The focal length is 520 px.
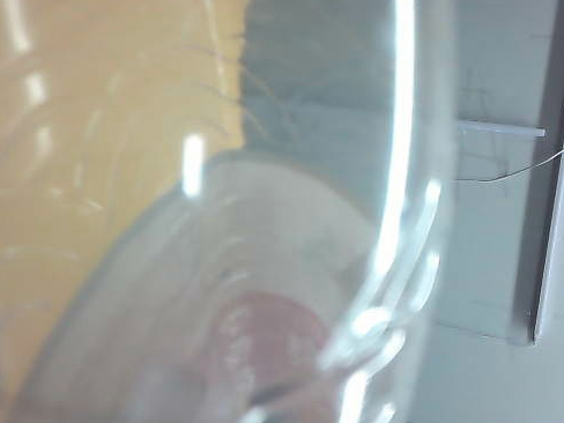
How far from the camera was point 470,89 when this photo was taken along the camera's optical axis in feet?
5.25

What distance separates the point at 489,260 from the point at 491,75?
571 millimetres

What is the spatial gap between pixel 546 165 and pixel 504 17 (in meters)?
0.47

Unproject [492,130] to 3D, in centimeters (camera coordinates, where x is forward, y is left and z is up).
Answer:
(159.2, -64.9, 25.1)

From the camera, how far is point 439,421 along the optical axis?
5.474ft

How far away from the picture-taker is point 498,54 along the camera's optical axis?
1581 millimetres

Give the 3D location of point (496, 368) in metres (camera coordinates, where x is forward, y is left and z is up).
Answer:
(1.629, -0.660, -0.481)

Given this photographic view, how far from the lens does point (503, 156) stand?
1594mm

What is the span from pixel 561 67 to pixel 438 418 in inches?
45.03

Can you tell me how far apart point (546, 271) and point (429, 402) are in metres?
0.55

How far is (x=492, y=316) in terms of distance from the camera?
1.62 m

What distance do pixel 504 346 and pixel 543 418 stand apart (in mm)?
241

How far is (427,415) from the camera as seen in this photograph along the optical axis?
1.68m

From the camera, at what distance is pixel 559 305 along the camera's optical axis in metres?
1.58

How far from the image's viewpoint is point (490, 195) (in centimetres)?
160.7

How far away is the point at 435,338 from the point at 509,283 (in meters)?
0.28

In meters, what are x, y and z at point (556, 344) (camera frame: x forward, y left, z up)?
(1.587, -0.827, -0.402)

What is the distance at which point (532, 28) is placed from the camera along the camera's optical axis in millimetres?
1558
